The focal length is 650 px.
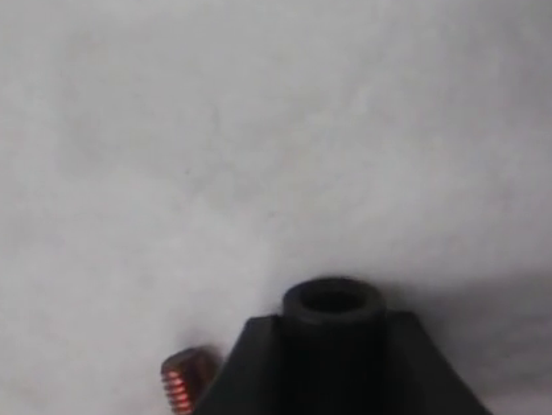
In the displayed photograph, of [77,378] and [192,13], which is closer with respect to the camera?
[192,13]

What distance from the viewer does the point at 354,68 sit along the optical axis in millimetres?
113

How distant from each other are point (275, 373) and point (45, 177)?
68mm

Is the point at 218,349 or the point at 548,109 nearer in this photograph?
the point at 548,109

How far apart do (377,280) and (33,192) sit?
0.074 m

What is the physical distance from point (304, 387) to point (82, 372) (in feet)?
0.200

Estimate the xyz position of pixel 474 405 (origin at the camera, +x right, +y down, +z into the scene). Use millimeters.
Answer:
(25, 25, 82)

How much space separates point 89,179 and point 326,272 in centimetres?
5.2

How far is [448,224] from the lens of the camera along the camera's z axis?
11.4 centimetres

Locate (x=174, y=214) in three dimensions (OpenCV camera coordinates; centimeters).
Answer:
(-2.0, 0.1, 13.1)

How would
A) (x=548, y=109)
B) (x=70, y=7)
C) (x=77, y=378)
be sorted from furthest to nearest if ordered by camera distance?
(x=77, y=378) → (x=70, y=7) → (x=548, y=109)

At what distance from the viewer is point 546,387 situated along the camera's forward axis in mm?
117

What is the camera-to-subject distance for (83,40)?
0.418 ft

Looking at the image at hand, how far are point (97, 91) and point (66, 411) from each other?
0.072 m

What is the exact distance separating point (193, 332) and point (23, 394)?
46 mm

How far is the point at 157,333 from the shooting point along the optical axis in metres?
0.140

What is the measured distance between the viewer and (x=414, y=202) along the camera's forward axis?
115mm

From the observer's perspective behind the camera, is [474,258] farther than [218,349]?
No

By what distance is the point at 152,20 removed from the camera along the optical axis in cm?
12.2

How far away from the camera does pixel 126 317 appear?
5.55 inches

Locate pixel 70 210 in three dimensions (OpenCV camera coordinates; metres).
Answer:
(-0.042, 0.000, 0.138)

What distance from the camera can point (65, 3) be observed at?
12.7 cm

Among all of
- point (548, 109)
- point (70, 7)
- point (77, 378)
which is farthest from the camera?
point (77, 378)
